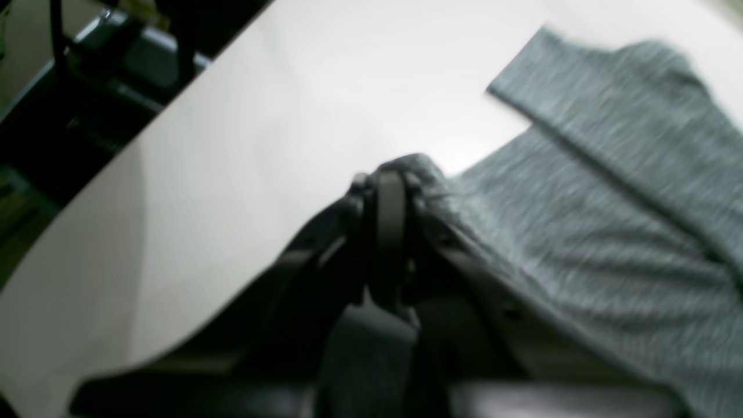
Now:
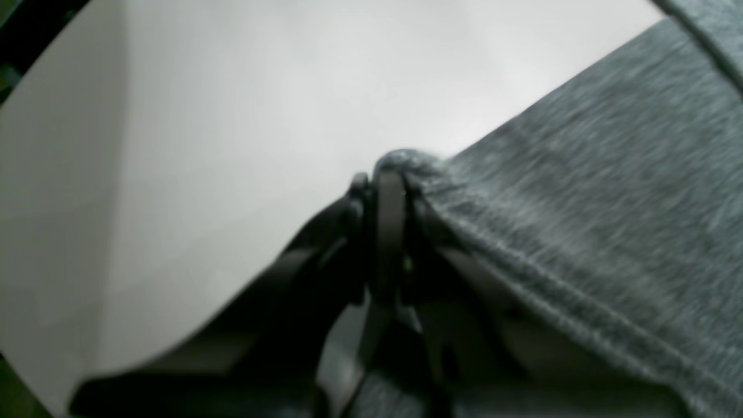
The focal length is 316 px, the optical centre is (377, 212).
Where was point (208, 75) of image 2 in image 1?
[203, 204]
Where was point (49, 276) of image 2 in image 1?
[74, 378]
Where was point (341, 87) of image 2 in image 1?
[303, 207]
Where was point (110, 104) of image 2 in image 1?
[127, 232]
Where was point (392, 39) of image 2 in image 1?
[340, 168]
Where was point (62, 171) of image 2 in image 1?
[88, 289]
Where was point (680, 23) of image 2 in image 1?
[549, 139]
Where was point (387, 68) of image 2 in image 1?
[337, 190]
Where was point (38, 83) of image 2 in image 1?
[69, 219]
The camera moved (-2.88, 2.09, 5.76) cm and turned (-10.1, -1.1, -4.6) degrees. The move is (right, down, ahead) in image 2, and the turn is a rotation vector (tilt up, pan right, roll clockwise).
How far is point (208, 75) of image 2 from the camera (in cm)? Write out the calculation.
Same point in image 1: (203, 204)
Lens distortion: small
Corrected for the turn = (203, 204) rotated by (10.1, 1.1, 4.6) degrees = (210, 134)
Disparity in y = 134 - 75 = 59 px
Pixels from centre = 134 - 212 = -78 px
Depth = (focal length * move down - pixels from centre * move ahead) / disparity = (316 * 2.09 - (-78) * 5.76) / 59 = (660.44 - (-449.28)) / 59 = 1109.72 / 59 = 18.8 cm
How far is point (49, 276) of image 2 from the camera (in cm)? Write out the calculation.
Same point in image 1: (74, 378)
Lens distortion: too large to triangulate
Depth by eye ≈ 15.9 cm
